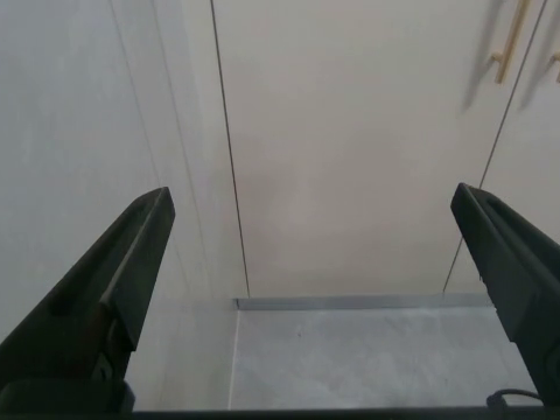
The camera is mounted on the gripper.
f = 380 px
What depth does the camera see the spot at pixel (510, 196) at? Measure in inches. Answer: 24.5 in, roughly.
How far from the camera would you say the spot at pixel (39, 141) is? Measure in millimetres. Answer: I'd estimate 198 mm.
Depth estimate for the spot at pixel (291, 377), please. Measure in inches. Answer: About 29.0 in.
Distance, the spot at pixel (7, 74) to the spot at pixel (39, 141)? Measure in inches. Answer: About 1.4 in.
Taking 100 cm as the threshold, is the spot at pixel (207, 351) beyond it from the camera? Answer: No.
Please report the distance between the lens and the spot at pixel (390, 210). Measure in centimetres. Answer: The depth is 63.8 cm.
